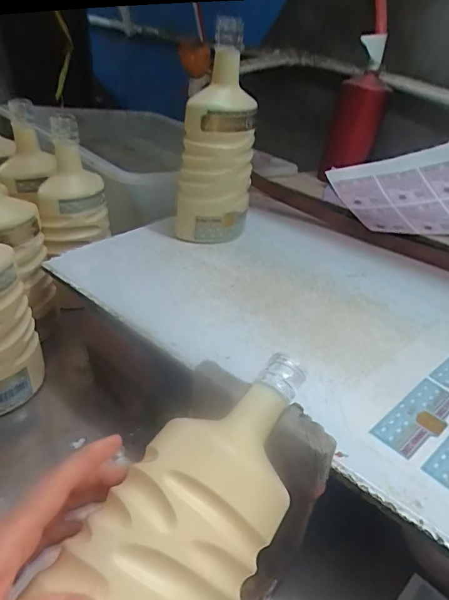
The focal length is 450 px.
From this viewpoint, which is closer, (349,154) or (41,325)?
(41,325)

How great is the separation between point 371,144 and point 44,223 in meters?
0.571

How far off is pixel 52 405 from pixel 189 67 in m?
0.565

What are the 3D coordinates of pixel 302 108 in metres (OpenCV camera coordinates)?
(0.154, -0.377, 0.876)

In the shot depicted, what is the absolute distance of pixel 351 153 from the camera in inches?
31.48

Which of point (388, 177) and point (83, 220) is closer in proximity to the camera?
point (83, 220)

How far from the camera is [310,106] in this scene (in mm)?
888

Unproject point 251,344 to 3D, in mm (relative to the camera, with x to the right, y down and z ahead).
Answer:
(26, 42, 428)

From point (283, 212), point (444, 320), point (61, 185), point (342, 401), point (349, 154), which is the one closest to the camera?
point (342, 401)

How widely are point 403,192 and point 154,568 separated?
67.4 centimetres

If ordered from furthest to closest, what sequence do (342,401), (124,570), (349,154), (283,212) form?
1. (349,154)
2. (283,212)
3. (342,401)
4. (124,570)

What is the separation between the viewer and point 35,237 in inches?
19.77

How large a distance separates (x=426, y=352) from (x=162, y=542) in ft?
1.025

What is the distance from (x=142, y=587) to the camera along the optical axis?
228 mm

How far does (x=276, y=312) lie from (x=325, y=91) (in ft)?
1.976

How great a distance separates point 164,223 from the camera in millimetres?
646

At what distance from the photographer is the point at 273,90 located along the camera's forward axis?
0.782m

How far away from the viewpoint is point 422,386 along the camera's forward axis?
394 millimetres

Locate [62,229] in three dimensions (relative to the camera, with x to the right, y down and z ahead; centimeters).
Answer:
(-20.6, -8.9, 56.4)

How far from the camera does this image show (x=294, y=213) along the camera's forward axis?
68.9 cm

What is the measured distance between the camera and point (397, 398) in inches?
14.95

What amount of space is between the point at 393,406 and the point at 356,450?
6.4 centimetres

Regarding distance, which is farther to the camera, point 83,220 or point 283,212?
point 283,212
